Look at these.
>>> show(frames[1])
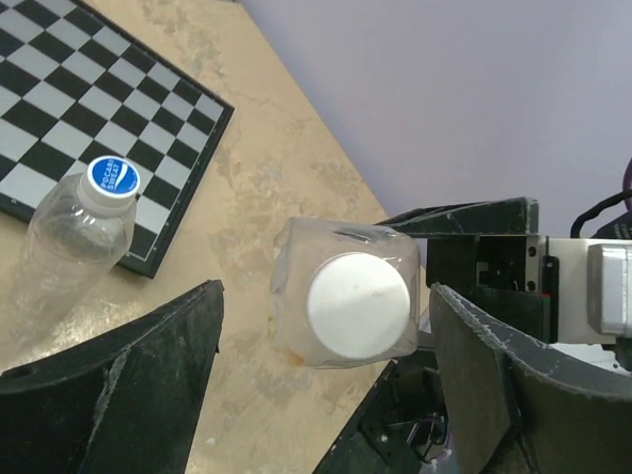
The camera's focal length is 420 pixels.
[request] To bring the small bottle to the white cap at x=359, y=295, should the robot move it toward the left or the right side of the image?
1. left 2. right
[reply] 2. right
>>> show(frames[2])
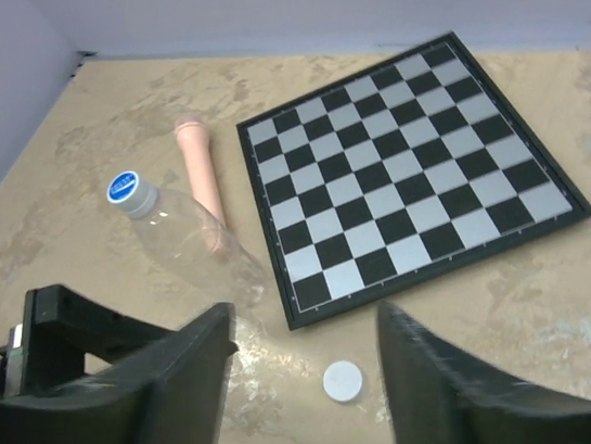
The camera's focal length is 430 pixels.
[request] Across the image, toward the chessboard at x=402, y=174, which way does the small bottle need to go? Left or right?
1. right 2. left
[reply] 1. right
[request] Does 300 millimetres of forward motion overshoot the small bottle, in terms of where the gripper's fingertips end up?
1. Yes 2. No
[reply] 1. Yes
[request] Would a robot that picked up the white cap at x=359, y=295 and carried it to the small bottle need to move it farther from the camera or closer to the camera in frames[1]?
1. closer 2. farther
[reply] 2. farther
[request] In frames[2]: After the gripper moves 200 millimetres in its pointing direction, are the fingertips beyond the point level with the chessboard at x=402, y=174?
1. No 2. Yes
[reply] 1. No
